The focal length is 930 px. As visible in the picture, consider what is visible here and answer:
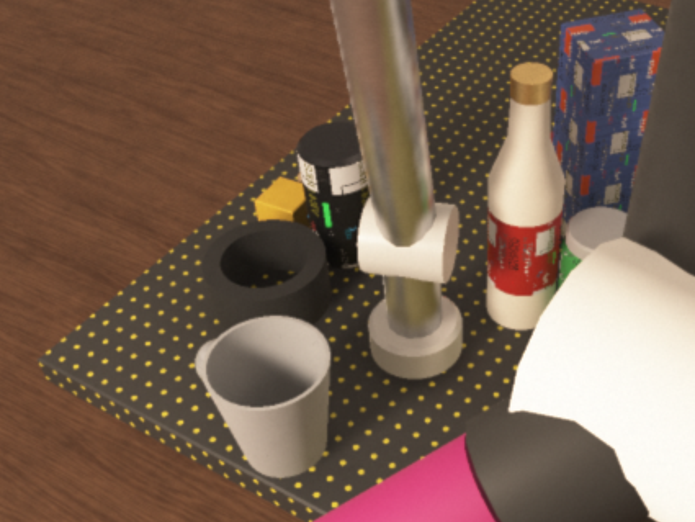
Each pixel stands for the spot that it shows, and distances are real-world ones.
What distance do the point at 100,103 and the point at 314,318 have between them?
1.645 m

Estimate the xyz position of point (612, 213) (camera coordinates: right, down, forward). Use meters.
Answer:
(0.218, -0.039, 0.752)

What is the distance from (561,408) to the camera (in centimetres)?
29.5

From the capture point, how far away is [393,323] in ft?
2.467

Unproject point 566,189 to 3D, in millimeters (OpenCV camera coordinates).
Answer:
(200, -66, 842)

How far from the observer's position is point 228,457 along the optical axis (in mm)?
724

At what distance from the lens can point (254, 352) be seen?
2.327 ft

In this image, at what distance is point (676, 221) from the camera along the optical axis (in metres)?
0.322

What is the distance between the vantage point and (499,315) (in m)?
0.795

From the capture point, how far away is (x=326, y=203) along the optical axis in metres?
0.823

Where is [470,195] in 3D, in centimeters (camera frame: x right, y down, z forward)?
(12.4, -6.6, 94.2)

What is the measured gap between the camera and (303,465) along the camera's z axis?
0.698m

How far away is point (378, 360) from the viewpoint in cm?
77.0
